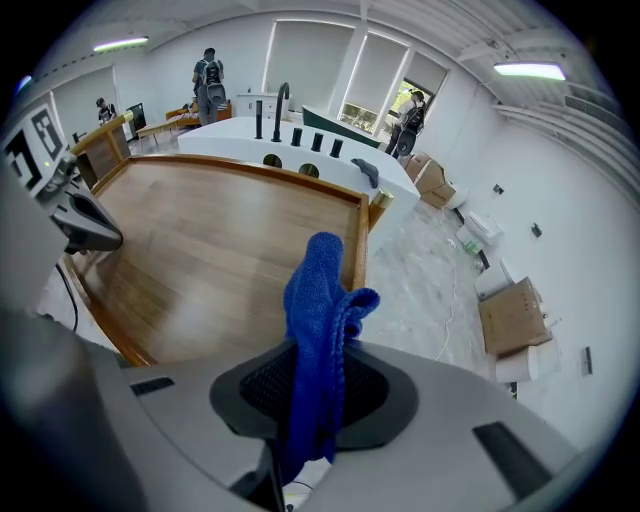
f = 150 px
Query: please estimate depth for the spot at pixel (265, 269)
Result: 14.3 centimeters
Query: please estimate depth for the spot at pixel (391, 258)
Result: 115.2 centimeters
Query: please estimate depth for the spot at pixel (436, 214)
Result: 205.5 centimeters
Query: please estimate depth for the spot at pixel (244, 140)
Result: 59.2 centimeters
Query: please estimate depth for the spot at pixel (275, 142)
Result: 61.1 centimeters
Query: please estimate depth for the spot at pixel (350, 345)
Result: 8.3 centimeters
